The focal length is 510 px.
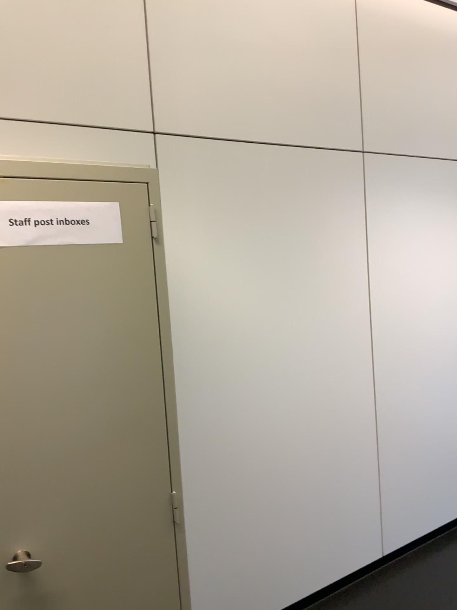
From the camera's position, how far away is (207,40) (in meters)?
2.04

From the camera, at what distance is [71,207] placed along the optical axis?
1.26 meters

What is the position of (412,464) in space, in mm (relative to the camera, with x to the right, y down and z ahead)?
(1008, 909, 2768)

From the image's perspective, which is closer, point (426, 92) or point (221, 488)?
point (221, 488)

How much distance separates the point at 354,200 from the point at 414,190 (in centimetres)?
45

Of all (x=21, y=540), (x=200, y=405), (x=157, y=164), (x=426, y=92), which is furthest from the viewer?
(x=426, y=92)

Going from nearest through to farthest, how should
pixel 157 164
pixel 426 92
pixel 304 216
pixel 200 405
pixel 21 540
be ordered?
pixel 21 540 → pixel 157 164 → pixel 200 405 → pixel 304 216 → pixel 426 92

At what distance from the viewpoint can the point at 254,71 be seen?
2162 millimetres

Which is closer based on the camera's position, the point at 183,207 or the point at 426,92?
the point at 183,207

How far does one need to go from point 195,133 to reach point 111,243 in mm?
882

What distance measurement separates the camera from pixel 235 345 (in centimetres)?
214

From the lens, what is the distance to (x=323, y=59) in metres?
2.37

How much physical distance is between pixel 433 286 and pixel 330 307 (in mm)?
749

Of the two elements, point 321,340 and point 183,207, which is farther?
point 321,340

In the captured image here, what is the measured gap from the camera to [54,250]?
124 centimetres

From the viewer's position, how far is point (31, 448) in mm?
1215

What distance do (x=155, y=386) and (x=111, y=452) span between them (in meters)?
0.20

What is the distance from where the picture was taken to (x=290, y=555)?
2.31 m

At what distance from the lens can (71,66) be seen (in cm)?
174

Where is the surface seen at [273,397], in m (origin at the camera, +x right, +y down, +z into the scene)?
(0.21, 0.44, 2.25)

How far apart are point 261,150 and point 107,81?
2.32 ft

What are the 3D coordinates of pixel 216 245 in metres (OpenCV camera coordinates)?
(-0.04, -0.22, 2.08)

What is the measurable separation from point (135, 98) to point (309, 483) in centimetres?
183
